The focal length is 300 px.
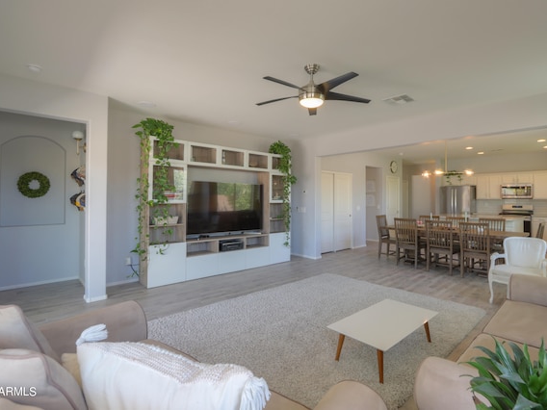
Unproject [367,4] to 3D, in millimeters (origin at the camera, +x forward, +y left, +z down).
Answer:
(2109, -664, -1419)

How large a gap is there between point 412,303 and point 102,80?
181 inches

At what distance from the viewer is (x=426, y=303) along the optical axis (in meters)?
3.76

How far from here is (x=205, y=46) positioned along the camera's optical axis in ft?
8.89

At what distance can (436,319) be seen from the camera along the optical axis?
3285 mm

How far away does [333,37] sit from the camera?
2.53 meters

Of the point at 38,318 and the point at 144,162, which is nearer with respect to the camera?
the point at 38,318

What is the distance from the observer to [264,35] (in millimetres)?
2506

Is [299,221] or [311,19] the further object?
[299,221]

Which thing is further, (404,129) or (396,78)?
(404,129)

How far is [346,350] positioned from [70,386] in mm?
2244

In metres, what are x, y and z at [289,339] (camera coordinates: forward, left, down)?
(2.82, -0.15, 1.27)

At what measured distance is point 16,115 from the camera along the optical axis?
438 centimetres

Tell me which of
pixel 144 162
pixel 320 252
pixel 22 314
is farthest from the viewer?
pixel 320 252

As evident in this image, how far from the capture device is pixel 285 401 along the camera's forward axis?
1.27 metres

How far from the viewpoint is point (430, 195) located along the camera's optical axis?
990 centimetres

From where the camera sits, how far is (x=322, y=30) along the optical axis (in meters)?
2.43

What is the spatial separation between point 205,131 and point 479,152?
7.61m

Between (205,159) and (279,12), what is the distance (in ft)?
11.2

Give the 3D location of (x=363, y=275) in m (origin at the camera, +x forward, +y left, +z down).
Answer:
(5.21, -1.57, 1.24)

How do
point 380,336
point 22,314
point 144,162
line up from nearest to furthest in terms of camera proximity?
1. point 22,314
2. point 380,336
3. point 144,162

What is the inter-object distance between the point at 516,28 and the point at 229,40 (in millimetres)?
2343

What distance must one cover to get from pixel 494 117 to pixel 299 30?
134 inches
